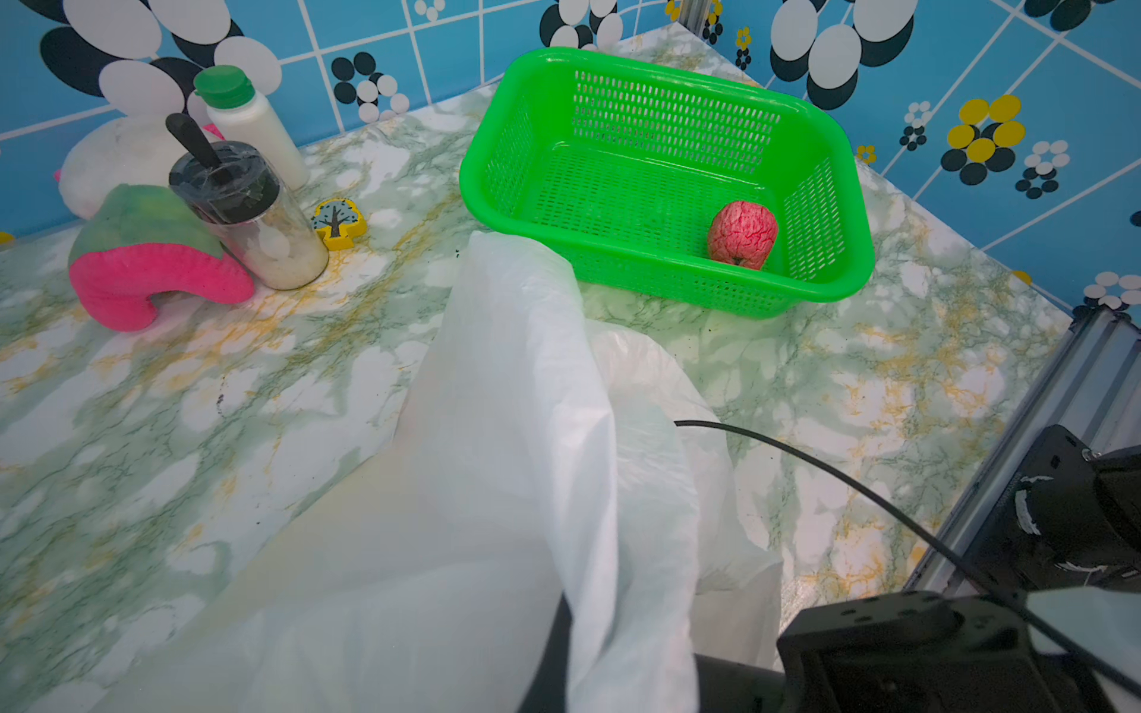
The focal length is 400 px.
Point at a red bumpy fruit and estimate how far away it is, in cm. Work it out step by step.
Pixel: (744, 233)
Edge pixels: (711, 226), (775, 242)
Span in pixels = √((775 - 711)² + (242 - 226)²) = 66 px
True span ≈ 6.7 cm
Distance = focal length × true span / span in pixels = 400 × 6.7 / 66 = 40.6 cm
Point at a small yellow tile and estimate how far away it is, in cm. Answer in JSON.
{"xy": [338, 224], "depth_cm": 41.1}
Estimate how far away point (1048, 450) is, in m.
0.383
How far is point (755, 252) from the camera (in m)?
0.411
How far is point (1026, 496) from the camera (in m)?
0.351
